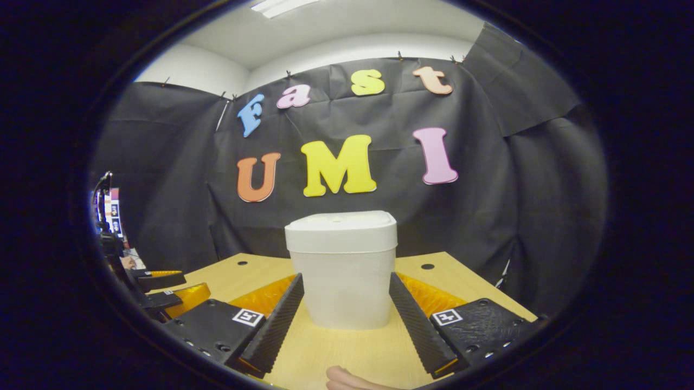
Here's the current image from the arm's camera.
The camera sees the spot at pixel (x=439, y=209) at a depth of 0.70 metres.
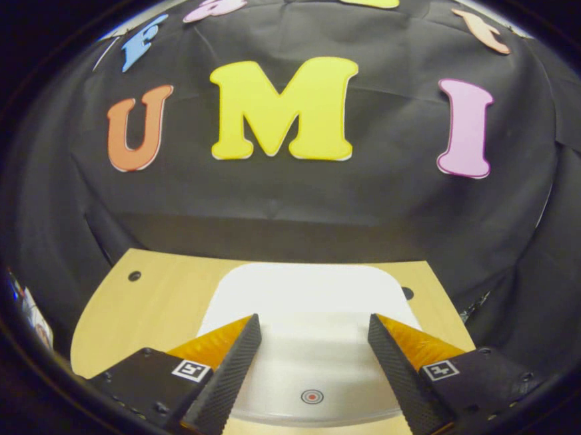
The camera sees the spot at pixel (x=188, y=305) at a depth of 0.50 metres.
